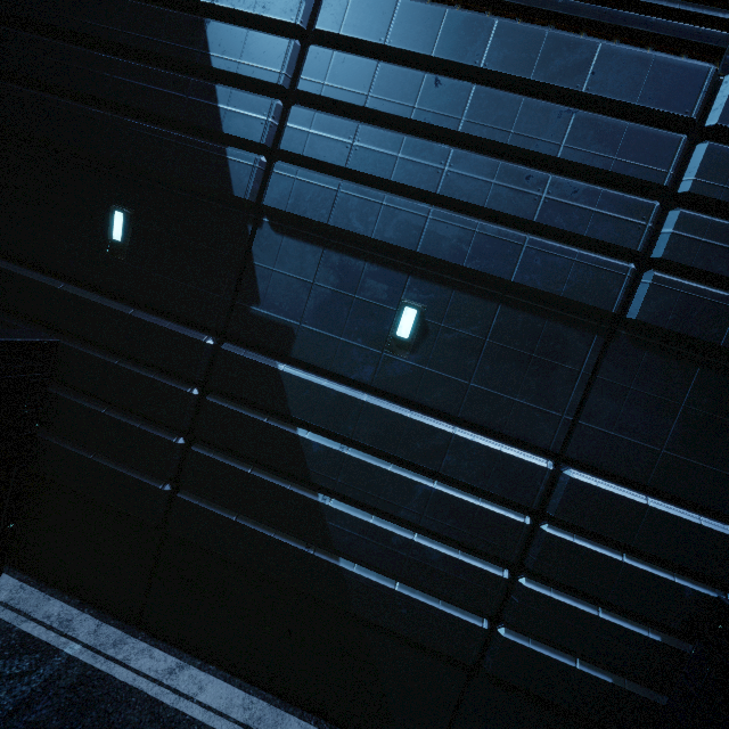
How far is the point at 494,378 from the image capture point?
5.85 metres

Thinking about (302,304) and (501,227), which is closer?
(501,227)

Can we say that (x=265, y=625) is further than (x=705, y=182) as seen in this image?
Yes

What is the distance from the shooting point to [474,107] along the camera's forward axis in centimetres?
547

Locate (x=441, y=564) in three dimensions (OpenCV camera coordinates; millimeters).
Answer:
(1251, 3252, 5930)

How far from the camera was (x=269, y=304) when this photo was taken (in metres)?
6.34

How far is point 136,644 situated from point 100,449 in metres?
3.72

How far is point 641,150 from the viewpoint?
517 centimetres

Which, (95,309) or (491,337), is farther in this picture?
(95,309)

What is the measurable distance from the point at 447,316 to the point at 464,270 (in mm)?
748

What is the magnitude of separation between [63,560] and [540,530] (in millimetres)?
9010

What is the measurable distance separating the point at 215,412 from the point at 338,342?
249 cm

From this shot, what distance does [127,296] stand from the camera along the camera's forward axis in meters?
6.74

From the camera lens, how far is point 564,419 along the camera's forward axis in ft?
18.8

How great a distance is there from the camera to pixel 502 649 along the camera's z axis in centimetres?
586

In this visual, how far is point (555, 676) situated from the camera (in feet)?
18.9

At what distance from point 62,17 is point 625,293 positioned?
34.4ft

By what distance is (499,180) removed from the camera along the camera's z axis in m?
5.47

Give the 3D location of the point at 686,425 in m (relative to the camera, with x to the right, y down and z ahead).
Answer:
(4.83, 0.91, 5.47)

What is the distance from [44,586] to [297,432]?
6.35 m

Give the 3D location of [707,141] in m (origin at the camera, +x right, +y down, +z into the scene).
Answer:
(4.78, -3.10, 5.07)
